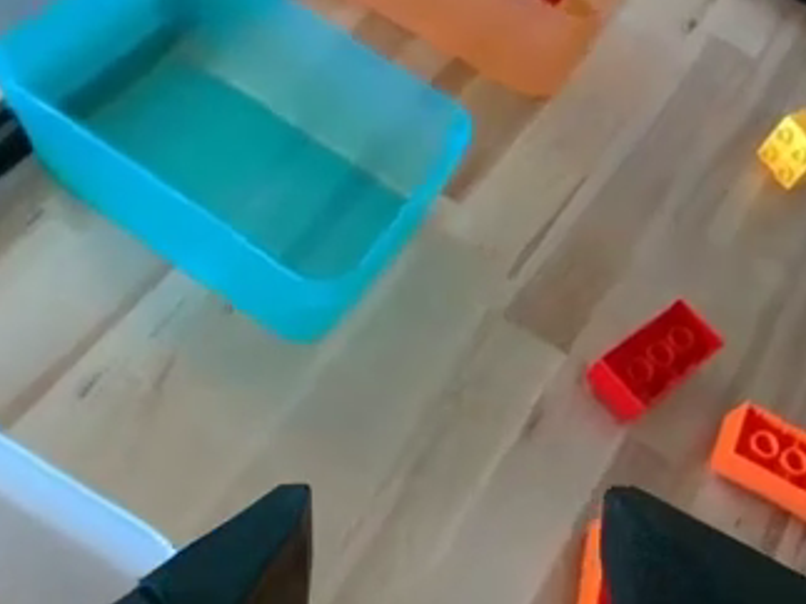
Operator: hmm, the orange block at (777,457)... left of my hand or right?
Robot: right
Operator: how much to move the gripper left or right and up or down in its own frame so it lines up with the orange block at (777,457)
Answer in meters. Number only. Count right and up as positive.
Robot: (0.170, -0.107)
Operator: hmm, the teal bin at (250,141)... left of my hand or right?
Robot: left
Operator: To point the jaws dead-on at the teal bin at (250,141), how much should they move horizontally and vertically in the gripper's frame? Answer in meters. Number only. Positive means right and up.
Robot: (-0.089, 0.032)
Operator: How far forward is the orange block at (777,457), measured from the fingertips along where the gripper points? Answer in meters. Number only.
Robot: 0.252
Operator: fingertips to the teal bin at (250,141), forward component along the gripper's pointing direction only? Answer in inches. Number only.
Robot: 13.8
